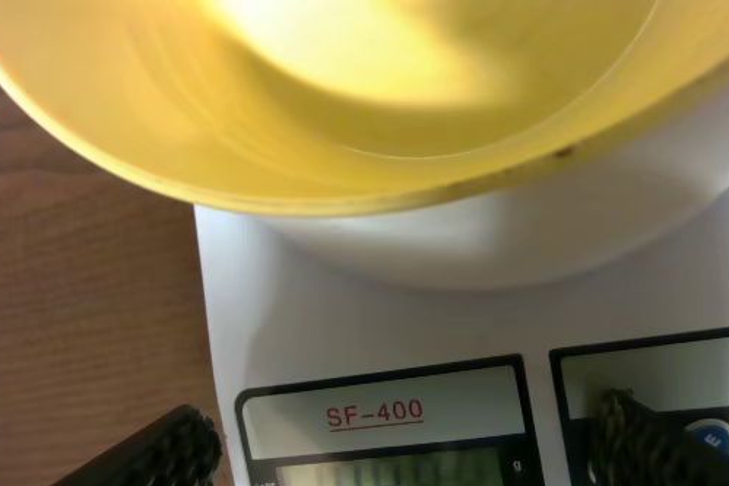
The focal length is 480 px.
How would the gripper need to translate, in its own coordinates, for its tips to touch the bright yellow plastic scoop in cm? 2 centimeters to the left; 6 centimeters up; 3 centimeters forward
Estimate how much forward motion is left before the fingertips come level with the scale at x=405, y=400. Measure in cm. 1 centimeter
